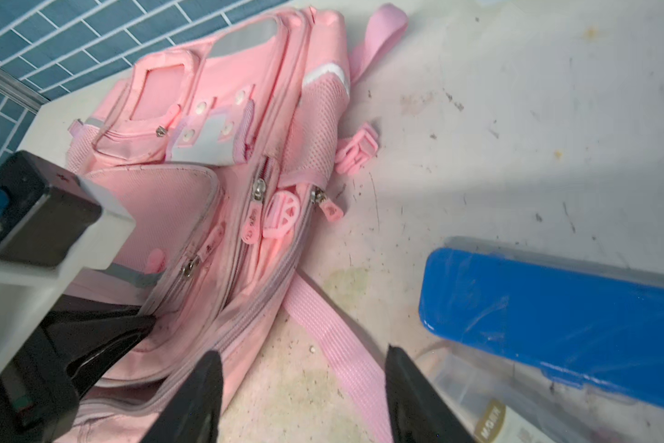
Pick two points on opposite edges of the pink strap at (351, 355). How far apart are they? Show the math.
Real size: about 2.6 cm
Edges: (332, 368), (363, 347)
Apparent size = sqrt((363 - 332)^2 + (368 - 347)^2) = 37 px
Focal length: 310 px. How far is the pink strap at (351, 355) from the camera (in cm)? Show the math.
Distance = focal length * real size / apparent size = 310 * 2.6 / 37 = 21.8 cm
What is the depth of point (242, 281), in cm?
22.1
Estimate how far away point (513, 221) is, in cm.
20.4
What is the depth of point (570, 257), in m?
0.183
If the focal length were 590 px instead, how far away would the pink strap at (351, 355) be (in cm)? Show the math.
Distance = focal length * real size / apparent size = 590 * 2.6 / 37 = 41.5 cm
